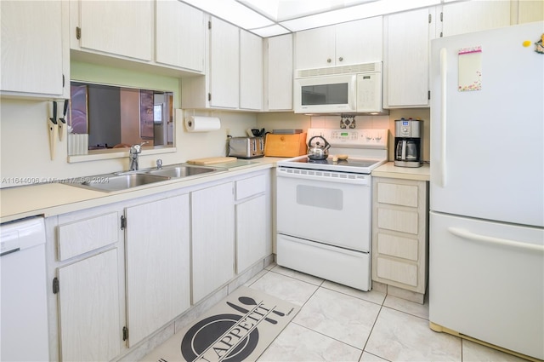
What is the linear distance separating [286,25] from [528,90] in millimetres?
1899

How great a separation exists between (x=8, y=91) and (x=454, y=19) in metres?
2.72

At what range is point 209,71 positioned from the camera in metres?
2.57

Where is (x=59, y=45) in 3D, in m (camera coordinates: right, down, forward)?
(-1.04, -0.66, 1.59)

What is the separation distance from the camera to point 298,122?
3.37m

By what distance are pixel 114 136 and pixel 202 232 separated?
917 millimetres

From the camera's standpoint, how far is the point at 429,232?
211 cm

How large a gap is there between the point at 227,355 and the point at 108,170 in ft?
4.56

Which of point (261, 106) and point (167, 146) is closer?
point (167, 146)

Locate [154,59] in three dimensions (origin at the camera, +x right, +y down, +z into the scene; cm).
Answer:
(-76, -79, 210)

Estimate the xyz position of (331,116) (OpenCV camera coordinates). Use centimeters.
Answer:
(58, -63, 315)

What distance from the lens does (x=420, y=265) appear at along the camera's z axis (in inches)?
89.0

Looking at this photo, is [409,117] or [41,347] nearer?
[41,347]

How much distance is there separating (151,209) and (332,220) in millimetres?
1376

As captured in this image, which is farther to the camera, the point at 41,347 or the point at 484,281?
the point at 484,281

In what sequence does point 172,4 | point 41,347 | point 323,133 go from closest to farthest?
point 41,347
point 172,4
point 323,133

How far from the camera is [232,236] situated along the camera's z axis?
2.44 meters

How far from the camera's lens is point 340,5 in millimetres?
2451

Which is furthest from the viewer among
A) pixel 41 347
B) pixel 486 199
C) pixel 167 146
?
pixel 167 146

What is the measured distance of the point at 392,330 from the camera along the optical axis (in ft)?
6.64

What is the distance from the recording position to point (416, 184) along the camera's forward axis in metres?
2.19

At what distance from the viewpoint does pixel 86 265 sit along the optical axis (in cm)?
145

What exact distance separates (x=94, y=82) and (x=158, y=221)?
1026 millimetres
